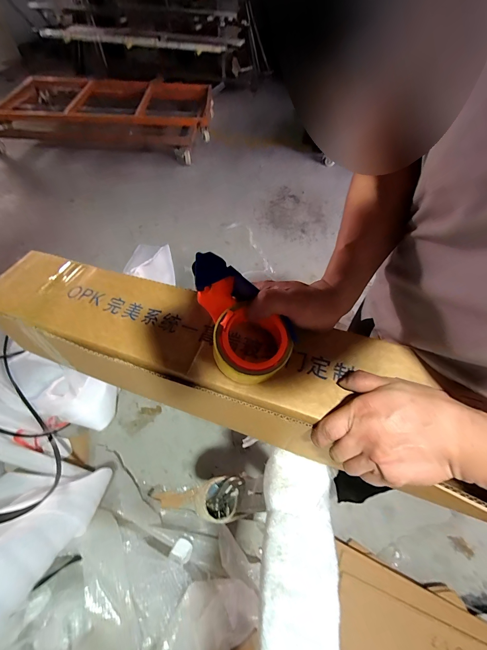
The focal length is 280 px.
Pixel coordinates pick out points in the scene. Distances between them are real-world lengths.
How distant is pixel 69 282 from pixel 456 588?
1.479 metres

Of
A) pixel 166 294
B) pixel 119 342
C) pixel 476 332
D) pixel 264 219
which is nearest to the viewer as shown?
pixel 476 332

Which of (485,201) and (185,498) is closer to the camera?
(485,201)

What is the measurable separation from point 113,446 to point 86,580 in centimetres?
45.1

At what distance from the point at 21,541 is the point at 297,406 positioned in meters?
0.818

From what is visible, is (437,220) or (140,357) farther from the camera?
(140,357)

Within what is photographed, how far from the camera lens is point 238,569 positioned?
0.947 m

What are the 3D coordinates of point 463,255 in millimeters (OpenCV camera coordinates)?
(190, -60, 247)

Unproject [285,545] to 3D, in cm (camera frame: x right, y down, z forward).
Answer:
(5.5, 28.5, 36.8)

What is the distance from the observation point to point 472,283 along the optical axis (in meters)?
0.247

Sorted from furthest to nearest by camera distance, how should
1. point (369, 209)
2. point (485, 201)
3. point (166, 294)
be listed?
point (166, 294) > point (369, 209) > point (485, 201)

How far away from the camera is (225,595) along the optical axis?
0.794 m

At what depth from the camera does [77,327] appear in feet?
1.244

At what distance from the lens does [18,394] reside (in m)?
1.295

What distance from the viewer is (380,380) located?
0.309 m

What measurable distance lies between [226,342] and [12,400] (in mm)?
1393

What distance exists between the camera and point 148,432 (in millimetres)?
1281

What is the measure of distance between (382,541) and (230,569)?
1.870ft

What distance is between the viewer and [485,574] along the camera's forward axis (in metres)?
1.004

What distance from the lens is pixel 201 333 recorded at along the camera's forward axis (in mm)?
377

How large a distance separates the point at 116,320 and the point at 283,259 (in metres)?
1.673

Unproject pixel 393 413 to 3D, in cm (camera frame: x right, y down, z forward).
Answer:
(14.7, 8.7, 27.9)

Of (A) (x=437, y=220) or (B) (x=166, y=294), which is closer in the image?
(A) (x=437, y=220)
